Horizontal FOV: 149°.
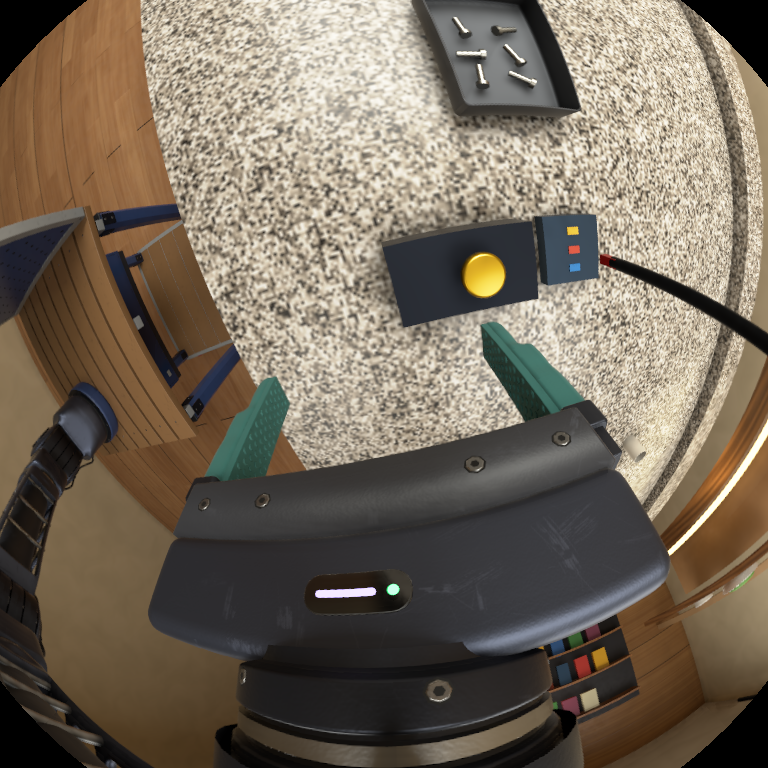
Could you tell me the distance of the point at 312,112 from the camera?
0.804ft

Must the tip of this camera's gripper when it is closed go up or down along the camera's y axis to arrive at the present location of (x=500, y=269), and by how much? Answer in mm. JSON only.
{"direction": "up", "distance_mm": 113}

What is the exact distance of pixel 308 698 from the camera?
0.021m

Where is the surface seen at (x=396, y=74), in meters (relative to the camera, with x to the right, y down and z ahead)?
(0.016, -0.386, 0.217)

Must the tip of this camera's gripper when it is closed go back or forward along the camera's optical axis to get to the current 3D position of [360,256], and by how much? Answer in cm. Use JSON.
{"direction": "forward", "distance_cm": 20.5}

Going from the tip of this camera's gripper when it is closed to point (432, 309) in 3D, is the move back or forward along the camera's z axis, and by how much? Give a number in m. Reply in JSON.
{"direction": "forward", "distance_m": 0.183}

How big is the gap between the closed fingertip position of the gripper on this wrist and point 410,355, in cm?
29.3

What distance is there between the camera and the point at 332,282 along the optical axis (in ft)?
1.232

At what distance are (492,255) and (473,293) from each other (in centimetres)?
4.7

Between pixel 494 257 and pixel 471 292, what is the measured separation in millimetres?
47

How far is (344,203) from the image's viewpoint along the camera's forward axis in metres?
0.318

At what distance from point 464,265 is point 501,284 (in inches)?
1.87

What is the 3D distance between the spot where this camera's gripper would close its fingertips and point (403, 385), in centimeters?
31.9

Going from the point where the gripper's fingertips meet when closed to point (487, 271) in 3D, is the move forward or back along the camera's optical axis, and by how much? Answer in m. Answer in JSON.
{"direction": "forward", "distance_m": 0.130}

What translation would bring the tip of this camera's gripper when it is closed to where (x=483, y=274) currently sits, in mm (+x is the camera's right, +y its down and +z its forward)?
(109, -107, 132)

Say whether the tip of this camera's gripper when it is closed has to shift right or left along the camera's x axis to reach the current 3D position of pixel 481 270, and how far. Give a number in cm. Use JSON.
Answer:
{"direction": "right", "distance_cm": 10.6}

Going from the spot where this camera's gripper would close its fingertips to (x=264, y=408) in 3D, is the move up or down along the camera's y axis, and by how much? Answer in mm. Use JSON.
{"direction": "down", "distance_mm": 21}

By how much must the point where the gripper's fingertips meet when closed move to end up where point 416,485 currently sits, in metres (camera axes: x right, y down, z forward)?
(0.009, 0.031, -0.095)

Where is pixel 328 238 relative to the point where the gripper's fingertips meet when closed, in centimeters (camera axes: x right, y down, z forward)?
(-6.9, -17.9, 19.0)

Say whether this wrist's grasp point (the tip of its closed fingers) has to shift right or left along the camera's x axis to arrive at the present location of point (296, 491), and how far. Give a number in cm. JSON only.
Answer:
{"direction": "left", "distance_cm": 1.8}
